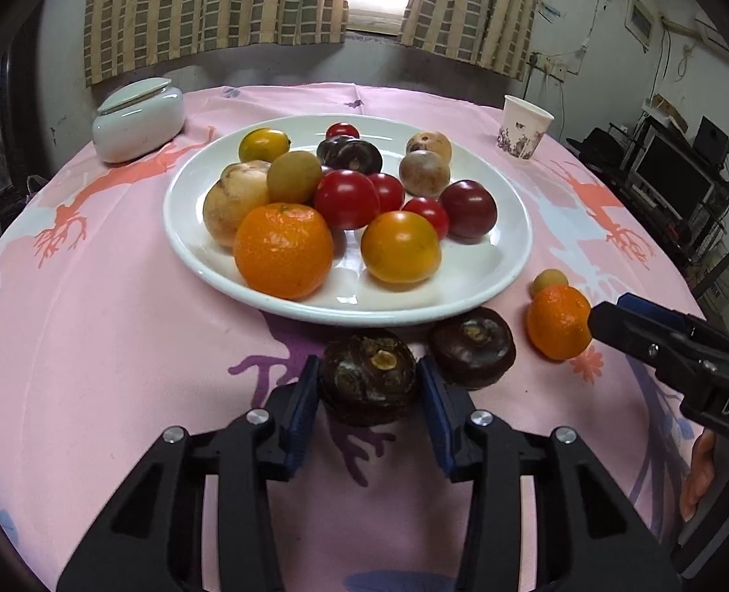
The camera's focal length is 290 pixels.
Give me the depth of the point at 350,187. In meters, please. 0.131 meters
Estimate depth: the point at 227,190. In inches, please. 4.9 inches
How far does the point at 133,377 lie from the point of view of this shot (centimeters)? 10.6 centimeters
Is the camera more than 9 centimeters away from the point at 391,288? yes
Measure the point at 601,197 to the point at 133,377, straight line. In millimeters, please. 529 millimeters
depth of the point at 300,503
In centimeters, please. 9.1 centimeters
